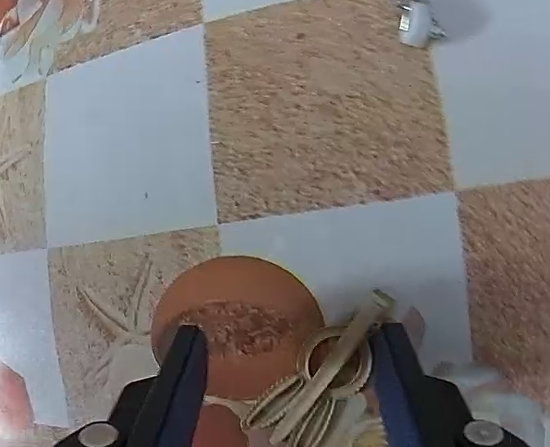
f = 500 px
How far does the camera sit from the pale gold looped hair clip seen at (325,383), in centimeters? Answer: 12.9
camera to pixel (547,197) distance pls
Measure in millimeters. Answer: 116
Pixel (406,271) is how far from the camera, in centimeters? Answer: 12.6
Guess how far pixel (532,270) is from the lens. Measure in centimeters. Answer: 11.6
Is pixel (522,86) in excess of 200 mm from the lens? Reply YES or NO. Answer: NO
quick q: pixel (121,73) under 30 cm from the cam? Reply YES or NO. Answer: YES
